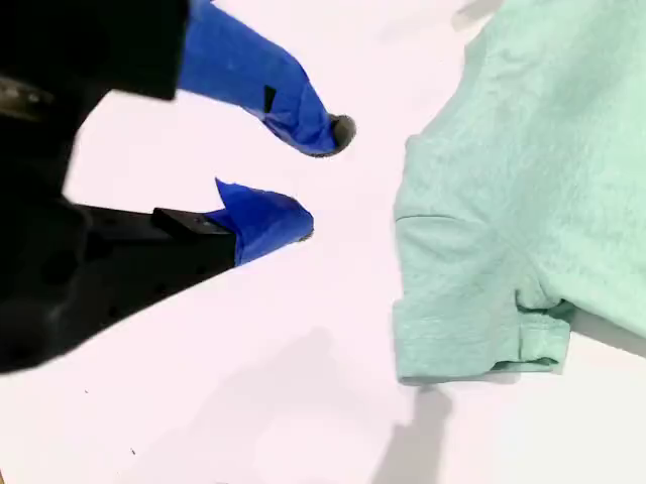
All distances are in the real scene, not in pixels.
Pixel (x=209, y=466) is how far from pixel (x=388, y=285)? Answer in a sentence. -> It comes to 12.6 centimetres.
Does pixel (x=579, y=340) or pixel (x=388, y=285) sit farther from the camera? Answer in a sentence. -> I'd go with pixel (x=388, y=285).
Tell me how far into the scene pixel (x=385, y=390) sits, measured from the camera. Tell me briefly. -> Depth: 17.4 centimetres.
